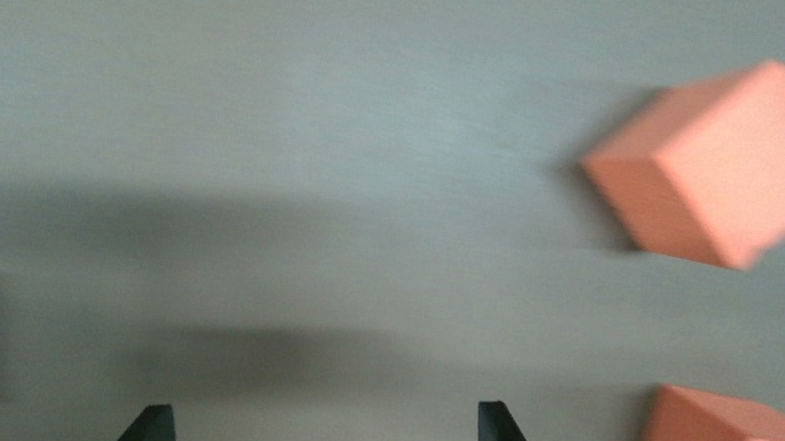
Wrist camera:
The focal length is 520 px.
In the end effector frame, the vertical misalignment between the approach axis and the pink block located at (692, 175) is 7.4 centimeters up.
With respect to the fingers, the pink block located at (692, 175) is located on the right.
